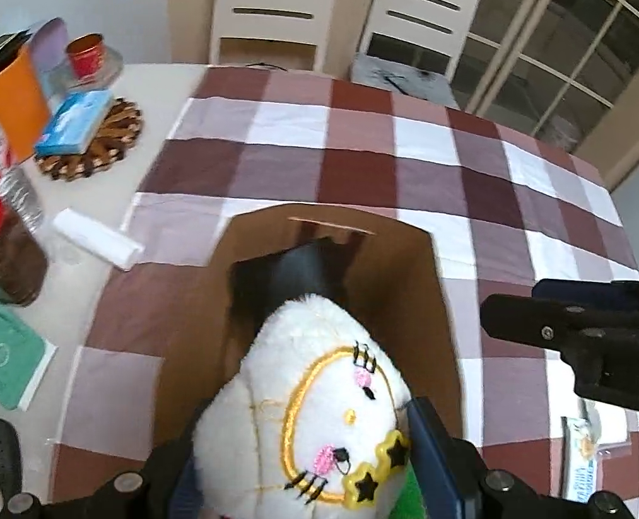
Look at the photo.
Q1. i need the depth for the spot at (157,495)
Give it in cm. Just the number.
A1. 6.9

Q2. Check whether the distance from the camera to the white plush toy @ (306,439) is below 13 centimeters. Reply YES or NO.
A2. YES

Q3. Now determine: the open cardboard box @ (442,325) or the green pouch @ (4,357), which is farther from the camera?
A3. green pouch

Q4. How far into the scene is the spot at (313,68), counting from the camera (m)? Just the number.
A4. 1.018

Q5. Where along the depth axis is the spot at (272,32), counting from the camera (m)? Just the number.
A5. 0.908

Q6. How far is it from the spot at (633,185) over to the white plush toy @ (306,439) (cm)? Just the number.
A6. 162.3

